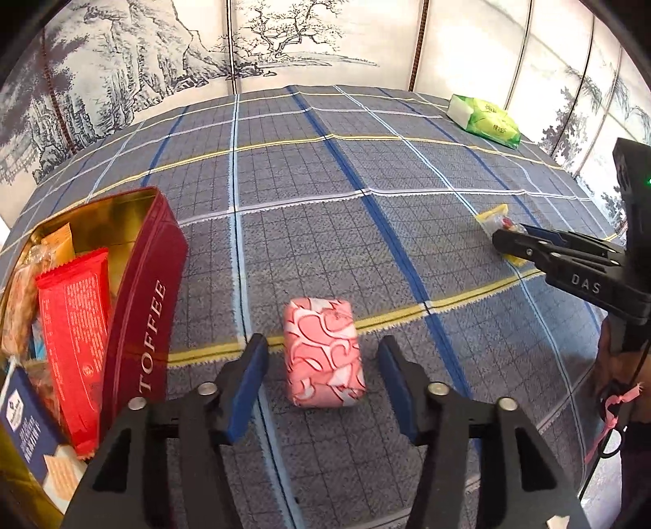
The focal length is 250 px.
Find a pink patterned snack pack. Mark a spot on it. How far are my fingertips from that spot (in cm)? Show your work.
Where the fingertips would meet: at (323, 342), depth: about 13.1 cm
Pink patterned snack pack: at (322, 349), depth: about 10.2 cm
Ahead = object depth - fingertip depth = 10.2 - 13.1 = -2.9 cm
Right of the fingertips: about -0.1 cm
Down from the fingertips: about -0.4 cm
Total distance = sqrt(ahead^2 + right^2 + down^2) = sqrt((-2.9)^2 + (-0.1)^2 + (-0.4)^2) = 2.9 cm
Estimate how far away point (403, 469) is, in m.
0.09
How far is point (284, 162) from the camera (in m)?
0.22
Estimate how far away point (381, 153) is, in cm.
24.6
